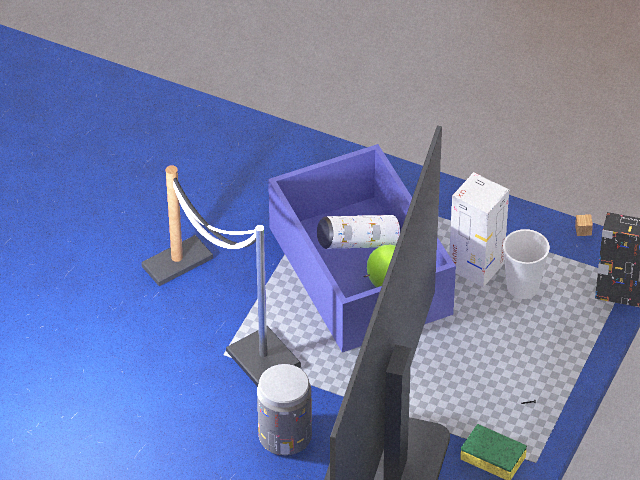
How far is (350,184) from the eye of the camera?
452.4cm

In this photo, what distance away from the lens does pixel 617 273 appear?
436.2 centimetres

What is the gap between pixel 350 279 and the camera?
4.448 m

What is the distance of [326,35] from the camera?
19.157 feet

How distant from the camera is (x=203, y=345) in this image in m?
4.359

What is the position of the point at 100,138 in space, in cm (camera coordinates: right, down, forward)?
(-38.3, -17.7, 467.6)

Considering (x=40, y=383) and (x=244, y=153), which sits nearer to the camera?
(x=40, y=383)

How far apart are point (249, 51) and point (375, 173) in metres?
1.336

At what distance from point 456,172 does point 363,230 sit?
120.0 cm

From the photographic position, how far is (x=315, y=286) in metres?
4.374

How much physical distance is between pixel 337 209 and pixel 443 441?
0.530 metres

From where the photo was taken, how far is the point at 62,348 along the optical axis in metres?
4.356

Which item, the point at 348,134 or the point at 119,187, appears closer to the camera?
the point at 119,187

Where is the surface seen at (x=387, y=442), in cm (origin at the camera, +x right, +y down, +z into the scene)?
(10.3, 30.8, 408.0)

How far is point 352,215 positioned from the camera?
4.545 meters

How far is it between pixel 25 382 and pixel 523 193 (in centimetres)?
154.0

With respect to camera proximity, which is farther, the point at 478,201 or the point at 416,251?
the point at 478,201
